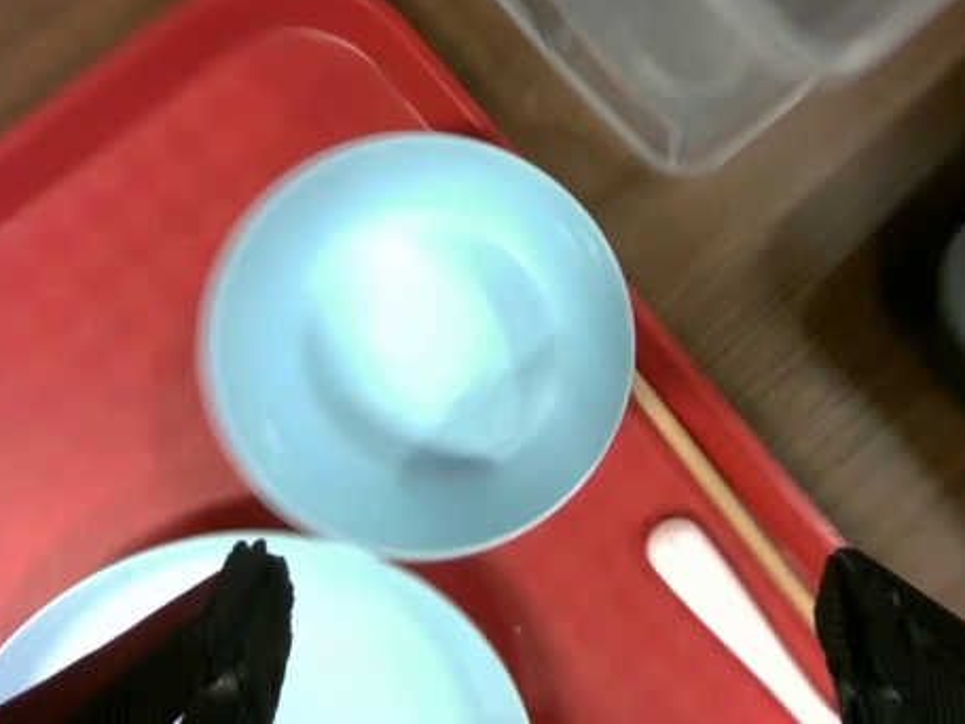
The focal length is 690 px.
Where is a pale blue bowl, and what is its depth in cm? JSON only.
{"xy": [415, 356], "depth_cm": 23.0}
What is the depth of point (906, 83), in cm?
26.1
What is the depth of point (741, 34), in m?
0.146
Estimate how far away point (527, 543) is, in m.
0.245
